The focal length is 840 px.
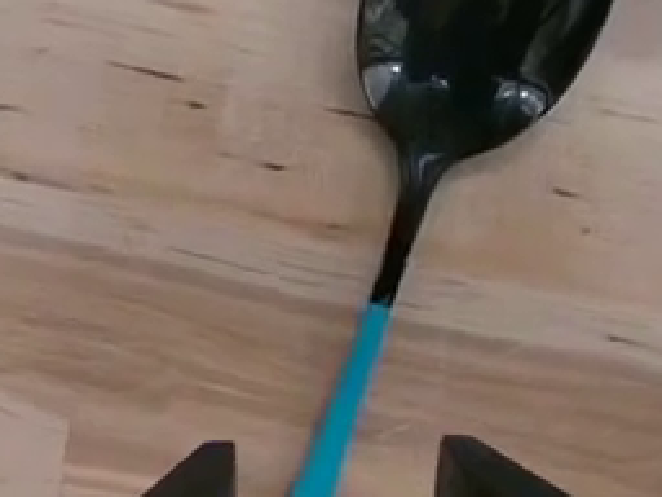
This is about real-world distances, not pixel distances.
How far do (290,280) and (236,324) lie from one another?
0.048 feet

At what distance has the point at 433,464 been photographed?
0.182 metres

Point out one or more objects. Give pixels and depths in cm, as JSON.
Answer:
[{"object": "blue-handled spoon", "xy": [407, 223], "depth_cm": 17.1}]

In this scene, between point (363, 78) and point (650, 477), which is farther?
point (650, 477)

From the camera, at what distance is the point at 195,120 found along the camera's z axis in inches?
6.62

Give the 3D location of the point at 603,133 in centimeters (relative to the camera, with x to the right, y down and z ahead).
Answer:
(5.2, -2.2, 17.2)

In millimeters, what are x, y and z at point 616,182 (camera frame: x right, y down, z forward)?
(56, -12, 174)

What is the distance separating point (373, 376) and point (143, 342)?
49 millimetres

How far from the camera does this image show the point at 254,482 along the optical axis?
0.182m

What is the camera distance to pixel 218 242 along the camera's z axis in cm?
17.2

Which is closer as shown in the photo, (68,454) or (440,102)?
(440,102)

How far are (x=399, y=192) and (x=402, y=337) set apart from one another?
0.030 m

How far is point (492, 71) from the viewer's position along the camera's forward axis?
0.154 meters

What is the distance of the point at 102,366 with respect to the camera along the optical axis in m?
0.176

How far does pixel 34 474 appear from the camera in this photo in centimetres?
17.9

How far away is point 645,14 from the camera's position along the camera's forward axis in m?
0.169
